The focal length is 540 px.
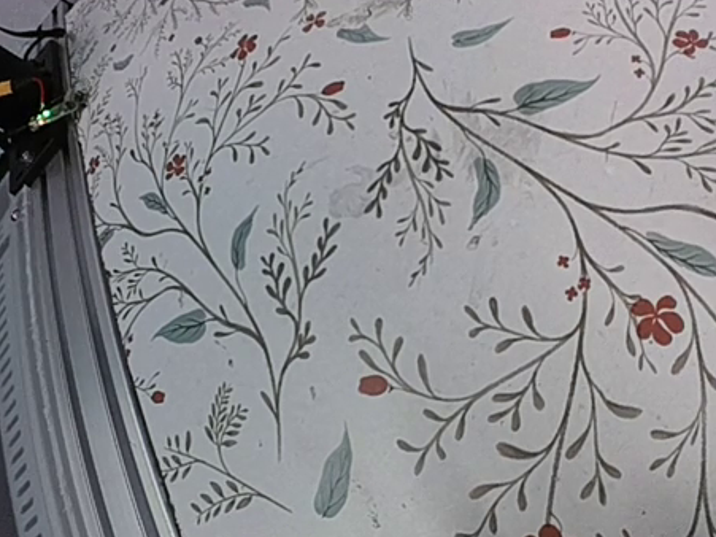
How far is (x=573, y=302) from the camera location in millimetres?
152

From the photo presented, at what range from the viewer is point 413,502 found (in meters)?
0.15

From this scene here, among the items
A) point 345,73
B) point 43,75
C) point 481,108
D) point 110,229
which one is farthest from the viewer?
point 43,75

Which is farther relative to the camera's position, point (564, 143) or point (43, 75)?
point (43, 75)

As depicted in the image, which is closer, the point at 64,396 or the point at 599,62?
the point at 599,62

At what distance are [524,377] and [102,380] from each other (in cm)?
19.9

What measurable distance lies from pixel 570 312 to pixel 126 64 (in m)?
0.35

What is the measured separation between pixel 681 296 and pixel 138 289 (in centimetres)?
23.0

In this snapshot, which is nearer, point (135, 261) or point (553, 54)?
point (553, 54)

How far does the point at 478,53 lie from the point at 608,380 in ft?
0.44

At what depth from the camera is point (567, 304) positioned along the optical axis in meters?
0.15

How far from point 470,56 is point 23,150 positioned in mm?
358

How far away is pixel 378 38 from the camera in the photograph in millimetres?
231

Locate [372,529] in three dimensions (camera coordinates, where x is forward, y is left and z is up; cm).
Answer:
(15.6, -0.5, -8.2)

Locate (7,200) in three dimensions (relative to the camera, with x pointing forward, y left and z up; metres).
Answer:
(0.383, 0.290, 0.061)

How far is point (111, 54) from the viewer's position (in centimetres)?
37.5

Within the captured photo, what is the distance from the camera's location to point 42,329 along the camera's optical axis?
28.7cm

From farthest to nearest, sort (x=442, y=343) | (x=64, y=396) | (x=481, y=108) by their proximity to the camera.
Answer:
1. (x=64, y=396)
2. (x=481, y=108)
3. (x=442, y=343)

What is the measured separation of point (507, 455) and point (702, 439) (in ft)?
0.19

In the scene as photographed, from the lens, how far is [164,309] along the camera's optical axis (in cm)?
23.7

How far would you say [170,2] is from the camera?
0.36 metres

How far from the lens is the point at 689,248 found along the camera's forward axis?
13.9 centimetres

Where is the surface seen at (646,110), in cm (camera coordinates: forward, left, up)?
(16.0, -9.7, 5.4)
